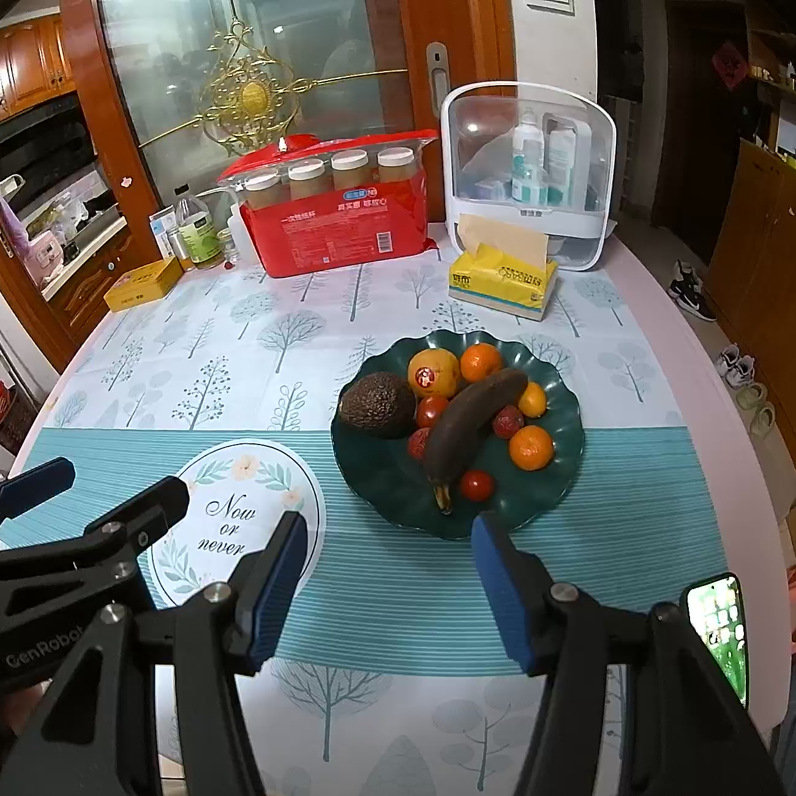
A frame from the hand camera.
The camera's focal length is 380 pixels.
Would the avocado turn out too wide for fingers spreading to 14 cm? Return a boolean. False
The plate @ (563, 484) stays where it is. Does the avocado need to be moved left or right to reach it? Right.
